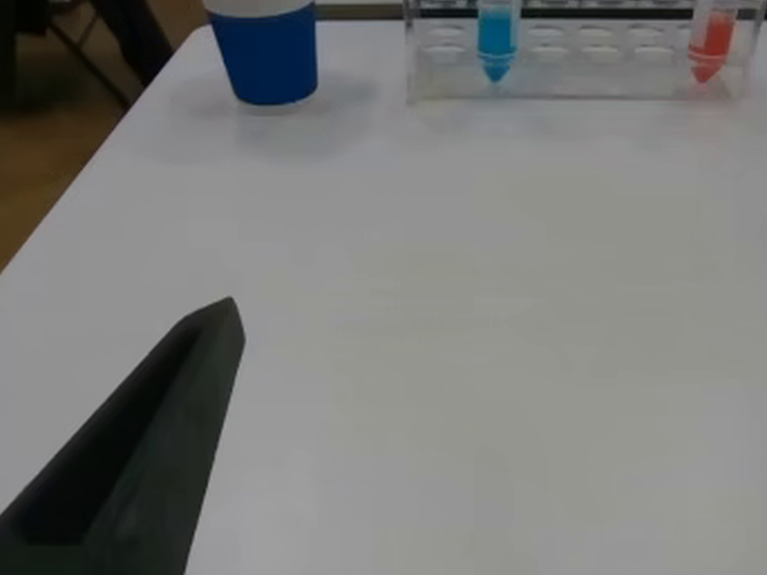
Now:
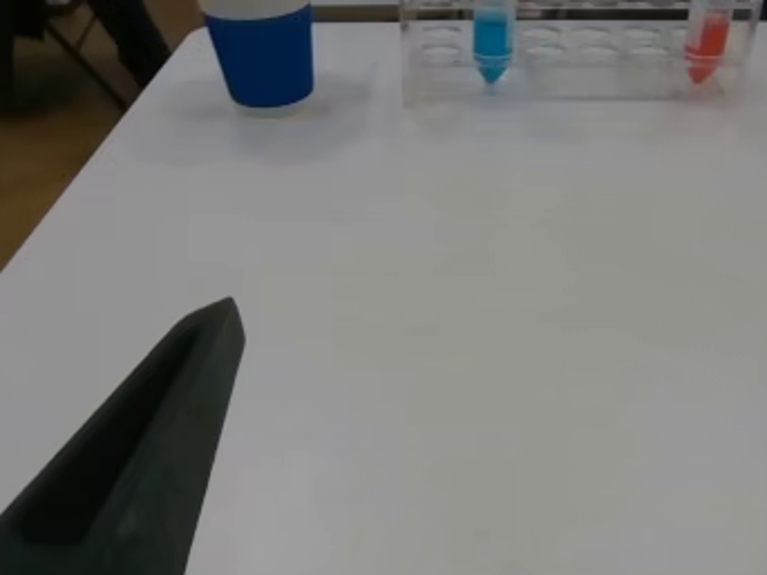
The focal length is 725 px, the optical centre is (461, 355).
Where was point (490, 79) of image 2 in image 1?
[495, 77]
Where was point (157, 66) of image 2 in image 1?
[160, 63]
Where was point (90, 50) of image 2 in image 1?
[92, 47]
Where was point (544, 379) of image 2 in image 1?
[547, 378]
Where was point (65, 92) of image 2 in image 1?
[68, 90]
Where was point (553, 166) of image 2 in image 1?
[556, 165]
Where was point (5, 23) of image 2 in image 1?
[8, 20]
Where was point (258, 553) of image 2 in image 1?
[260, 552]
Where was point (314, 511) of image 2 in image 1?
[316, 509]
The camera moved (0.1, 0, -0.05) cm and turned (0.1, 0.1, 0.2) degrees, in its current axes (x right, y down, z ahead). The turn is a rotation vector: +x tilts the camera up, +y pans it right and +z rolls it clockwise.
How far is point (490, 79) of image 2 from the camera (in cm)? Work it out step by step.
Match in image 1: (495, 77)
Lens distortion: small
With the camera's turn undone = (495, 77) rotated by (-0.1, -0.1, -0.2) degrees = (493, 78)
Shift in x = 493 − 490 = 3 px, too small to triangulate
Estimated depth ≈ 50.1 cm
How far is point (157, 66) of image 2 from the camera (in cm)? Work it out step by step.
Match in image 1: (160, 63)
Lens distortion: small
With the camera's turn undone = (160, 63) rotated by (-0.1, -0.1, -0.2) degrees = (158, 65)
Shift in x = 158 − 157 = 1 px, too small to triangulate
Estimated depth ≈ 192.2 cm
